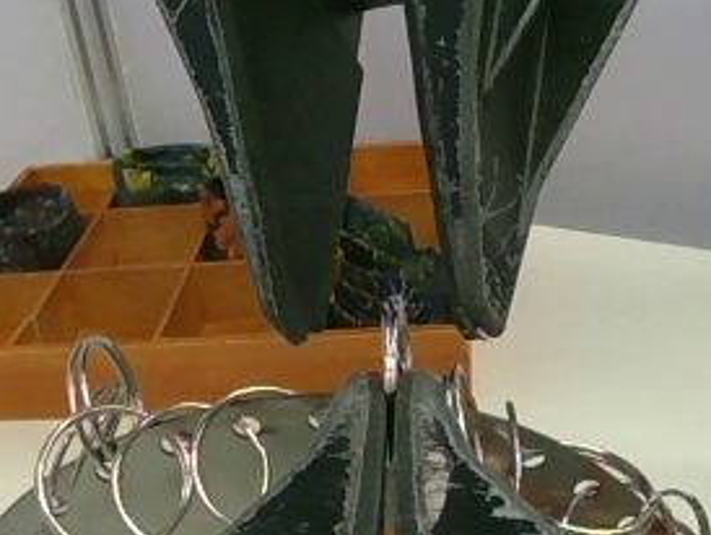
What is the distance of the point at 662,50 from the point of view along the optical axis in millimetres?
699

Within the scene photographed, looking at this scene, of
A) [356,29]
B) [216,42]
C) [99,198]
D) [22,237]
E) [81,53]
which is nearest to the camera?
[216,42]

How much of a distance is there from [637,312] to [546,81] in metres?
0.474

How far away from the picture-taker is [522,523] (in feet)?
0.295

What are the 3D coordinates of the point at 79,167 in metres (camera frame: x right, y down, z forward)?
(-0.213, -0.077, 0.794)

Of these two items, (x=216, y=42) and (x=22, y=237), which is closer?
(x=216, y=42)

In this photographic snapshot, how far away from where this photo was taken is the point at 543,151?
0.569 feet

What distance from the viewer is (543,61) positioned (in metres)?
0.180

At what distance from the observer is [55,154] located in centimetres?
93.3

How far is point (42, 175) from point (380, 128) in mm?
269

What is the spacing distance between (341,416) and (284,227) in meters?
0.054

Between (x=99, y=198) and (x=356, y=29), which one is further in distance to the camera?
(x=99, y=198)

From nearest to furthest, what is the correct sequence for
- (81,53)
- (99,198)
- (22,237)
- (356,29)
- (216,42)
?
(216,42) < (356,29) < (22,237) < (99,198) < (81,53)

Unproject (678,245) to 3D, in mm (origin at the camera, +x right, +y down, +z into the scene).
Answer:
(225, -15, 693)

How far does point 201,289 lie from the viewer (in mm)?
639

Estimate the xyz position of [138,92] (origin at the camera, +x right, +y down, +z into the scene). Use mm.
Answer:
(-202, -164, 957)

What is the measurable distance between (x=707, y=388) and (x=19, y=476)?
38.1 cm

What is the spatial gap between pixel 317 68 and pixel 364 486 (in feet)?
0.345

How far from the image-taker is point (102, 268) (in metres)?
0.699

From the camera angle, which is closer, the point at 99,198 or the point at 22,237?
the point at 22,237

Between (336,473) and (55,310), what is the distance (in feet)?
1.849

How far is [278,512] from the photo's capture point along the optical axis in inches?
3.72

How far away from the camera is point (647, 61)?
707 millimetres
